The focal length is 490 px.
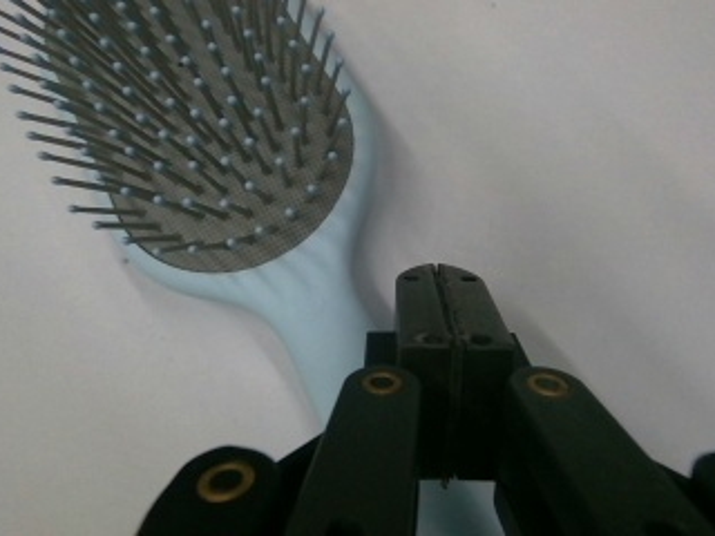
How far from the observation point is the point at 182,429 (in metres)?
0.121

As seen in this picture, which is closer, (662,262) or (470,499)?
(470,499)

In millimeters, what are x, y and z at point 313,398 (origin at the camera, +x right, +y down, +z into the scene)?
(-9, 27, 102)

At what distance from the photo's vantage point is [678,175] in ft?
0.434

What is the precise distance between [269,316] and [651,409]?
9.6 centimetres

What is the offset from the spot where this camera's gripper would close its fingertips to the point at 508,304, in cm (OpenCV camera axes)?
(2.4, 0.3, 1.4)

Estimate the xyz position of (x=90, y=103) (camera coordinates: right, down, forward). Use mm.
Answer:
(-53, -33, 100)

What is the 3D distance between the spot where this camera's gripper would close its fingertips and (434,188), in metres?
0.038

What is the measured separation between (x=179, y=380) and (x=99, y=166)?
0.181 feet

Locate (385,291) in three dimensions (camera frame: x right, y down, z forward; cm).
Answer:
(0.7, 0.6, 12.6)

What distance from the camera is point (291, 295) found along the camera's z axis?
0.316ft

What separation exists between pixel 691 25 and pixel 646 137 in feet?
0.146

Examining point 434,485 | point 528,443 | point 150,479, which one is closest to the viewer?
point 528,443

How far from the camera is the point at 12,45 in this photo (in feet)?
0.505

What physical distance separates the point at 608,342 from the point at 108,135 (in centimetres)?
12.5

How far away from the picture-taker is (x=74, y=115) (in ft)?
0.329

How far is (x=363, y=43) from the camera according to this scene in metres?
0.149

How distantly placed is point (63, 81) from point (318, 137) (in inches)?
2.06

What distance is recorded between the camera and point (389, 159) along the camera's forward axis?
0.454ft

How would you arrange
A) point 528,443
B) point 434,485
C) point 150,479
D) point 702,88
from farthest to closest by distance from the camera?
point 702,88
point 150,479
point 434,485
point 528,443

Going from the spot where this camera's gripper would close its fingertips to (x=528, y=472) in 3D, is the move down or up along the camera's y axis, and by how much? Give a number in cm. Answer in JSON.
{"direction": "down", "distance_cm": 2.0}

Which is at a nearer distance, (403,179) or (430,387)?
(430,387)

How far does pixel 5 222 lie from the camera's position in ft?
0.454

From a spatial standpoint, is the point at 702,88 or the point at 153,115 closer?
the point at 153,115

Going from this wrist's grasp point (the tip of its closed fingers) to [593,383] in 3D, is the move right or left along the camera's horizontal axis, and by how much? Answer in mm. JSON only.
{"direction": "right", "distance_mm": 44}

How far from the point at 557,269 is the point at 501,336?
0.201 feet

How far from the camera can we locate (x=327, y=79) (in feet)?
0.348
